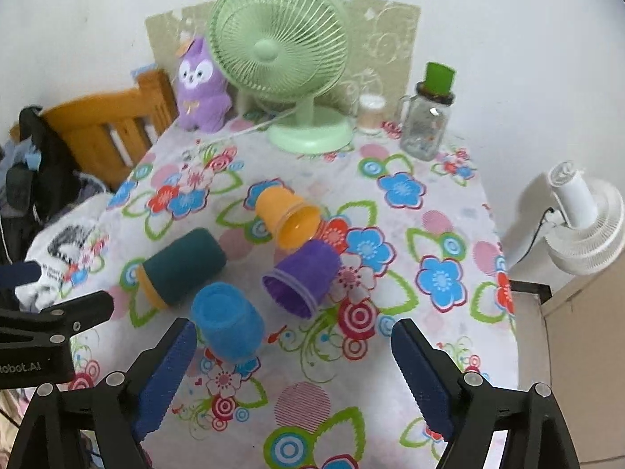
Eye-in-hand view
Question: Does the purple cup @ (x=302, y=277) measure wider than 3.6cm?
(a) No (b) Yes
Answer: b

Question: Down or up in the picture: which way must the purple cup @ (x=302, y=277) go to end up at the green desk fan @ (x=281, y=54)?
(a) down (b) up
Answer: b

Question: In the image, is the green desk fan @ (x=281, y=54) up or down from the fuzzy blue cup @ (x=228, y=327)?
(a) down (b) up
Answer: b

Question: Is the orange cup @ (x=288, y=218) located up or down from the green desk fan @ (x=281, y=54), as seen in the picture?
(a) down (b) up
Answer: a

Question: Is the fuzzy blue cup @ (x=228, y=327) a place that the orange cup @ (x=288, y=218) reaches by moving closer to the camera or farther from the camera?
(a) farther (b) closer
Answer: b

